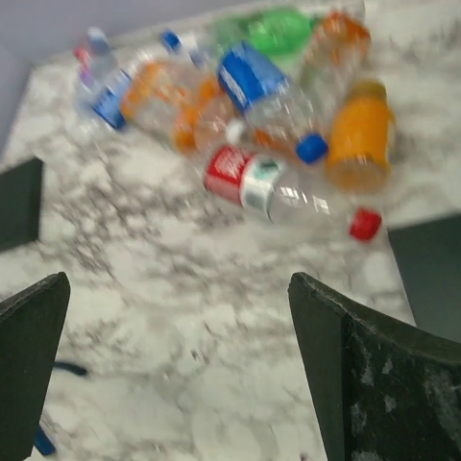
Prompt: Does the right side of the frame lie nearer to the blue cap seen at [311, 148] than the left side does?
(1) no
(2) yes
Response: 2

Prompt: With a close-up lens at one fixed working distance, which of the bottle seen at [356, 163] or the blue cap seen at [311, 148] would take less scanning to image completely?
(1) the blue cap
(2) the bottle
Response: 1

